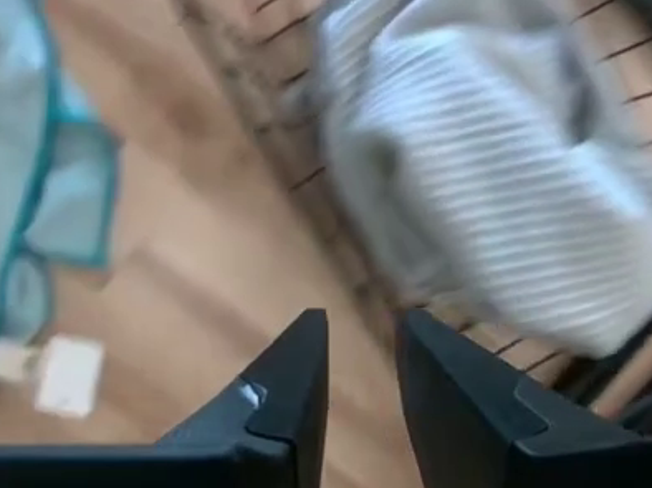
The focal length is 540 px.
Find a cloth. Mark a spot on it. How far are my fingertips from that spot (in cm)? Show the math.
Where the fingertips would meet: at (379, 337), depth: about 10.9 cm
Cloth: at (500, 184), depth: about 25.3 cm
Forward = object depth - fingertip depth = 25.3 - 10.9 = 14.4 cm
Right of the fingertips: about 7.1 cm
Down from the fingertips: about -4.7 cm
Distance = sqrt(forward^2 + right^2 + down^2) = sqrt(14.4^2 + 7.1^2 + (-4.7)^2) = 16.7 cm
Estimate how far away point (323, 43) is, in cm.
31.3
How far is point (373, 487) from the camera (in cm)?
37.2
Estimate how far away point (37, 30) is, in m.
0.318
